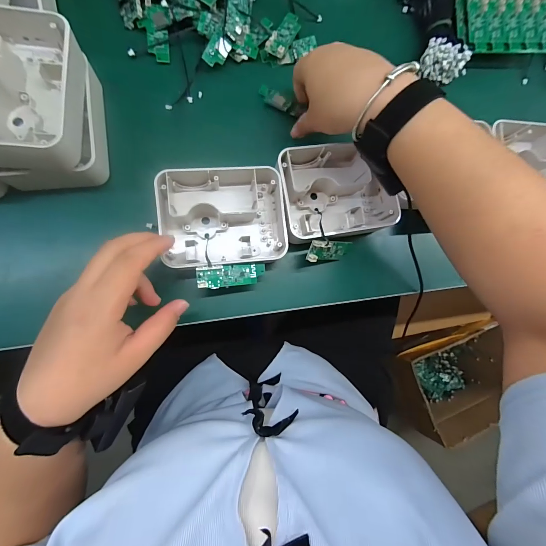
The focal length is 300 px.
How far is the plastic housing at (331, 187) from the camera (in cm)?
34.4
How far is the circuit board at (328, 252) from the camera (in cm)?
33.4
